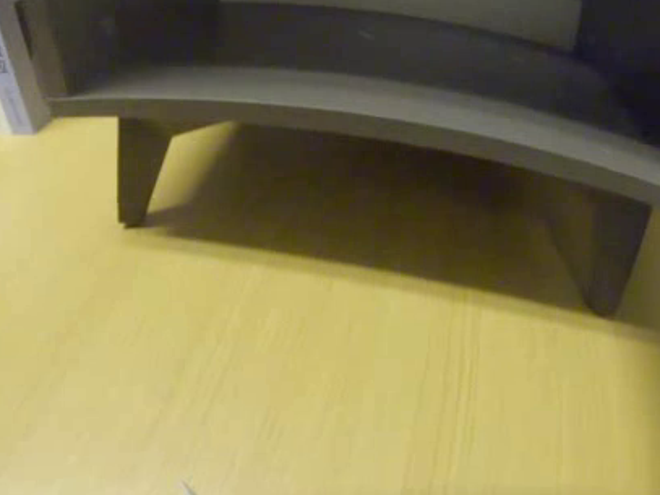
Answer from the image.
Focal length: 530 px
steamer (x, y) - not in the image
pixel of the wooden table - 317,378
